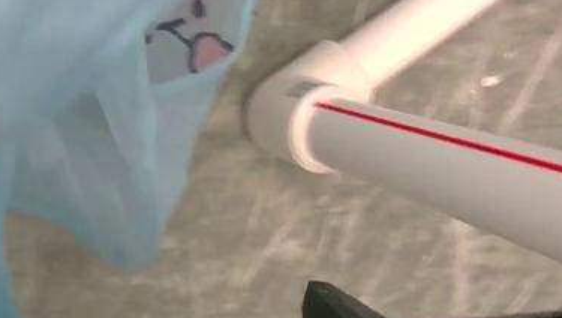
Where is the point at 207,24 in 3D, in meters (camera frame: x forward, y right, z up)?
(0.219, -0.025, 0.045)

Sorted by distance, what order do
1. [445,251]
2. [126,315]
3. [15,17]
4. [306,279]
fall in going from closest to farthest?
[15,17] → [126,315] → [306,279] → [445,251]

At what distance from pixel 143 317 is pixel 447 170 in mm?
158

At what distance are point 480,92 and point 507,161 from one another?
182mm

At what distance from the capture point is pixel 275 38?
28.4cm

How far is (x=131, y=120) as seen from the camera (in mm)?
210

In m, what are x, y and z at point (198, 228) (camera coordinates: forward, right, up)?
(0.287, -0.037, -0.031)

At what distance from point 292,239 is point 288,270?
1.6cm

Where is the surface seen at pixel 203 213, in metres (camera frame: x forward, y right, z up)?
(0.287, -0.035, -0.024)

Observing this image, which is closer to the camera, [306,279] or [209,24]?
[209,24]

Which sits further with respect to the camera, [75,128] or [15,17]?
[75,128]

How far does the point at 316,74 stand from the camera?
0.868 feet

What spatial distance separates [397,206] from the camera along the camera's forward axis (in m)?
0.341

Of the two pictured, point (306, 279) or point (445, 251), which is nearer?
point (306, 279)

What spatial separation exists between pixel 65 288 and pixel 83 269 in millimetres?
12

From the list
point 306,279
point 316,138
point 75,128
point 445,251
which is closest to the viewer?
point 75,128

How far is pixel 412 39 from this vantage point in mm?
287

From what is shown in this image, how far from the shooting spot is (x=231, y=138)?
0.285 metres

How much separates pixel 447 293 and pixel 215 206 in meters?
0.157

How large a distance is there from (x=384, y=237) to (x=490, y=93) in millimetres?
89

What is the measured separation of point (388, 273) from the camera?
0.351 meters

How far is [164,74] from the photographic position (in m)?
0.210

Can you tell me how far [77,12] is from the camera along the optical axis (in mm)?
189
